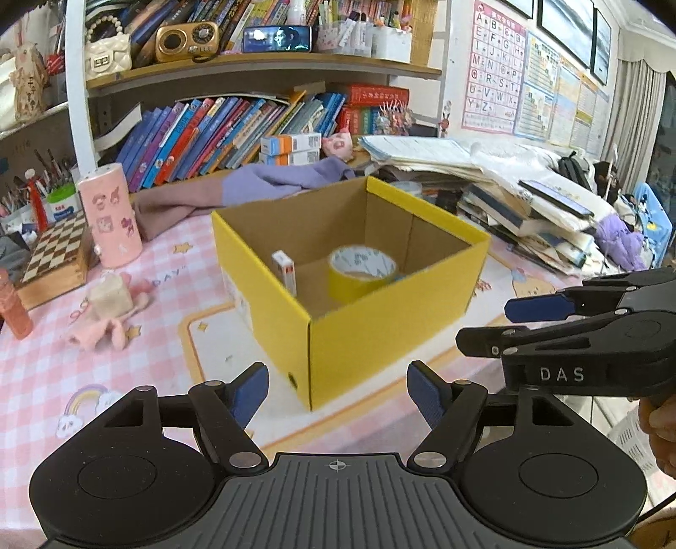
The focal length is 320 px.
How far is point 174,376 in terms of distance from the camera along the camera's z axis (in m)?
0.29

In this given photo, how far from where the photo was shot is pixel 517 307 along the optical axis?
20.5 cm

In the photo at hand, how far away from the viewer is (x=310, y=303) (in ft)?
1.29

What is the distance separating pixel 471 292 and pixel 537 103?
1.90 meters

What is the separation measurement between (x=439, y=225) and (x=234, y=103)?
0.57m

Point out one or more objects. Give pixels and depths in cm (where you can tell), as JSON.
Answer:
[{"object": "yellow cardboard box", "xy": [380, 334], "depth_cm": 26.8}, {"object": "yellow tape roll", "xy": [361, 275]}]

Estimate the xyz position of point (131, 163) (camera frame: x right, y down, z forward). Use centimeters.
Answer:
(-48.0, -29.7, 56.8)

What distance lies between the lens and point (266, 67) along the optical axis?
1.984ft

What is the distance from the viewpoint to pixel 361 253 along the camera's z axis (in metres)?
0.43

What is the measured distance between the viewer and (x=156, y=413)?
2.88 inches

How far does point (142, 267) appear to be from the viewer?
1.449ft

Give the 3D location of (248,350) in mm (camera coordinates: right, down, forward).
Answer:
(-100, 63, 331)

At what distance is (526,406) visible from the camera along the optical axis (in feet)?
0.25

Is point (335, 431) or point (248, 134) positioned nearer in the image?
point (335, 431)

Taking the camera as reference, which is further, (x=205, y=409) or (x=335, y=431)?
(x=335, y=431)

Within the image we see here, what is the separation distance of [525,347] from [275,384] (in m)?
0.24

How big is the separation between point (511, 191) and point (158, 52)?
29.12 inches

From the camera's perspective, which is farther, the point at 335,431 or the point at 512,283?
the point at 512,283
